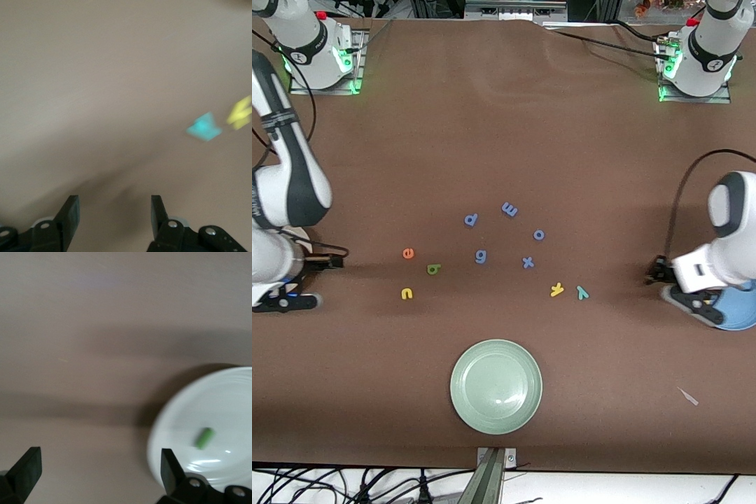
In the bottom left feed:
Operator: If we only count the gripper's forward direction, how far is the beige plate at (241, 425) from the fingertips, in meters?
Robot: 0.096 m or so.
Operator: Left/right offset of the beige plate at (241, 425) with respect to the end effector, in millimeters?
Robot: 175 mm right to line up with the beige plate at (241, 425).
